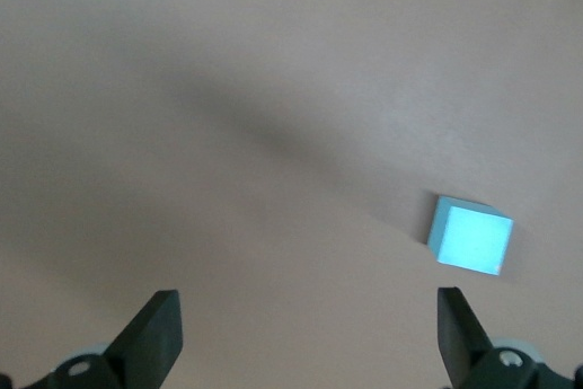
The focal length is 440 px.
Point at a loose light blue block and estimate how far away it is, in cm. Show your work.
Position in the image: (470, 238)
Edges: (431, 226), (507, 245)
Size in the image = sqrt((507 - 431)^2 + (245 - 226)^2) = 78 px
Physical size: about 7.8 cm
Depth = focal length * physical size / size in the image = 440 * 7.8 / 78 = 44.0 cm
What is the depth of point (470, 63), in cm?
47.3
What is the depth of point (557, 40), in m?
0.468
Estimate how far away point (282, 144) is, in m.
0.485
